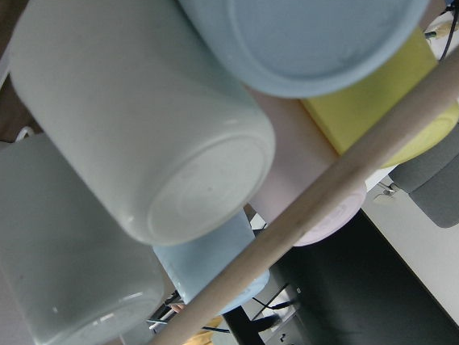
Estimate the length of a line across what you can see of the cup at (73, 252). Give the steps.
Actual size ≈ 9.9 cm
Opposite edges: (23, 140), (112, 338)
Size in the image = √((112 - 23)² + (338 - 140)²) = 217 px
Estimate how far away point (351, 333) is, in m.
0.55
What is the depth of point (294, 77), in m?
0.10
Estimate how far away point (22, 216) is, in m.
0.15
